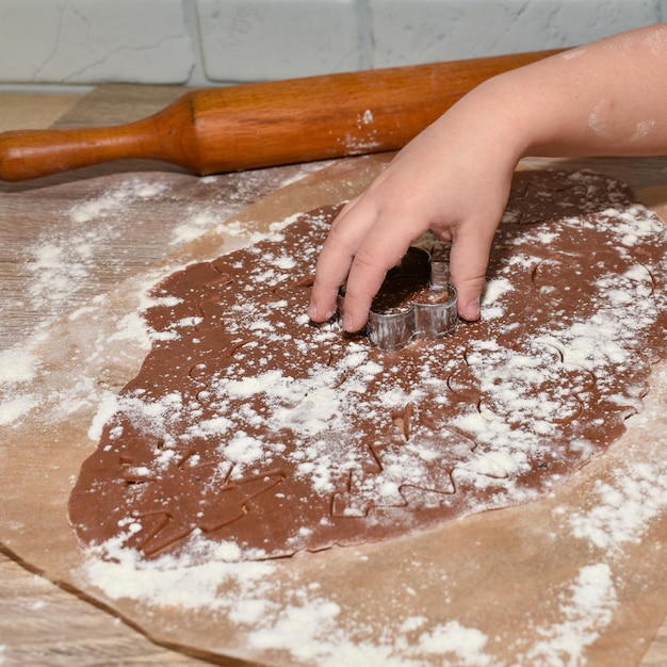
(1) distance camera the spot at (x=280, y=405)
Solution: Roughly 0.484 m from the viewpoint.
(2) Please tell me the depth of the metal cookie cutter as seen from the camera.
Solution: It's about 0.522 m away.
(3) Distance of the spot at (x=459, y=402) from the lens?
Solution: Somewhere near 0.478 m.
